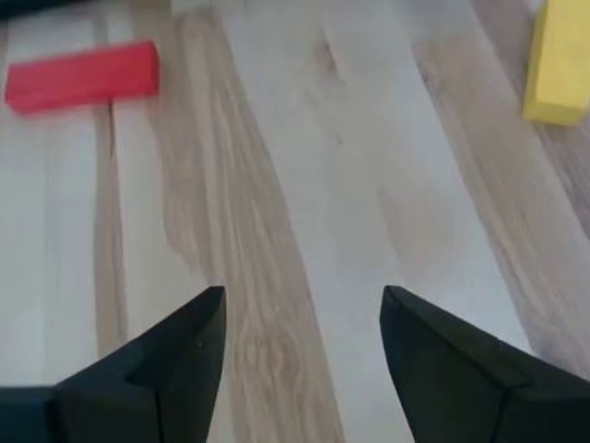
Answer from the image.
In image terms, is the needed movement of the red bar located at (x=81, y=75) to the left or to the right to align it with the gripper?
Right.
Compared with the yellow bar located at (x=566, y=58), is the red bar located at (x=81, y=75) further right or left in the photo?
Left.
In the image, which vertical direction moves the gripper away from the yellow bar located at (x=566, y=58)?
Down.
